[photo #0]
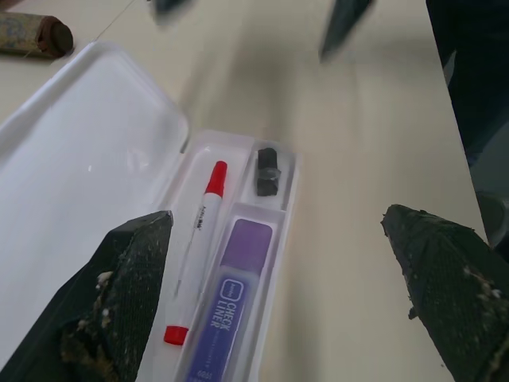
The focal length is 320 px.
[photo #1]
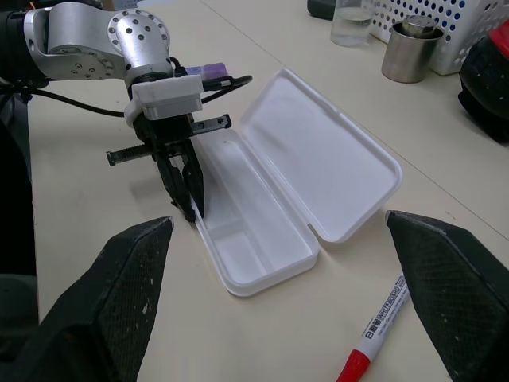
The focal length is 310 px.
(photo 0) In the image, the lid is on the left.
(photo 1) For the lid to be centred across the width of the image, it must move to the left.
